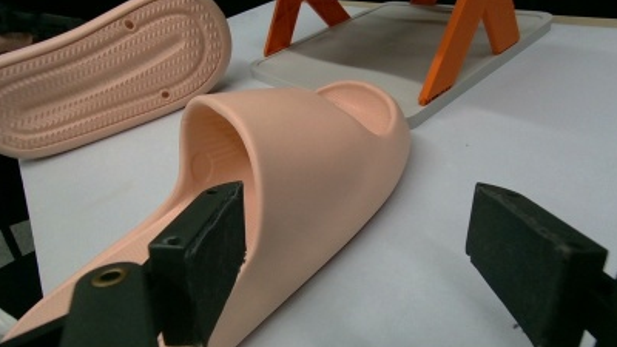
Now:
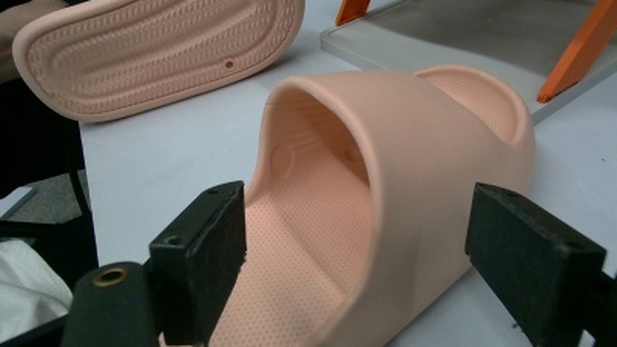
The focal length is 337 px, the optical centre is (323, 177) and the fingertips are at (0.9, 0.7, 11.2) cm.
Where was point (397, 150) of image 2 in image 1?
[275, 146]
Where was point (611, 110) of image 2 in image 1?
[477, 107]
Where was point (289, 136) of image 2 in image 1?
[206, 146]
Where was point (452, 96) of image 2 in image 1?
[340, 104]
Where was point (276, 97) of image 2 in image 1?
[189, 114]
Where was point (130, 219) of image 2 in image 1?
[72, 240]
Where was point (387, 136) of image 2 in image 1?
[268, 136]
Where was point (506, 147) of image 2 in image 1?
[377, 139]
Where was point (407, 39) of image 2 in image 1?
[325, 64]
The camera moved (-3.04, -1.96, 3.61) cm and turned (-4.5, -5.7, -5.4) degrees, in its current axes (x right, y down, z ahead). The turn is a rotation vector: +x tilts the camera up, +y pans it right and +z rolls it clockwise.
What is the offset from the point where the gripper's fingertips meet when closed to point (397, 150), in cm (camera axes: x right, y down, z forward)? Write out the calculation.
Match in image 1: (275, 146)
Lens distortion: small
Corrected for the turn = (275, 146) rotated by (4.5, 5.7, 5.4) degrees = (313, 117)
Parallax in x = 313 - 397 = -84 px
Pixels from centre = 313 - 323 = -10 px
Depth = (focal length * move right - pixels from centre * move ahead) / parallax = (337 * (-3.04) - (-10) * 3.61) / (-84) = (-1024.48 - (-36.1)) / (-84) = -988.38 / (-84) = 11.8 cm
Right of the camera = (x - centre x) * depth / focal length = (397 - 323) * 11.8 / 337 = 2.6 cm
Down from the camera = (y - centre y) * depth / focal length = (150 - 177) * 11.8 / 337 = -0.9 cm
From the fingertips = (right, down, depth) - fingertips = (2.6, -0.9, 11.8) - (0.9, 0.7, 11.2) = (1.7, -1.6, 0.6) cm
Would the fingertips close on that exact spot? maybe
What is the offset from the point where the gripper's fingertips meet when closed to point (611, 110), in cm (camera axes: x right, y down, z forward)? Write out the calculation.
Match in image 1: (477, 107)
Lens distortion: small
Corrected for the turn = (477, 107) rotated by (4.5, 5.7, 5.4) degrees = (531, 92)
Parallax in x = 531 - 611 = -80 px
Pixels from centre = 531 - 323 = 208 px
Depth = (focal length * move right - pixels from centre * move ahead) / parallax = (337 * (-3.04) - 208 * 3.61) / (-80) = (-1024.48 - 750.88) / (-80) = -1775.36 / (-80) = 22.2 cm
Right of the camera ~ 19.2 cm
Down from the camera ~ -4.5 cm
From the fingertips = (right, down, depth) - fingertips = (19.2, -4.5, 22.2) - (0.9, 0.7, 11.2) = (18.3, -5.2, 11.0) cm
Would the fingertips close on that exact spot? no
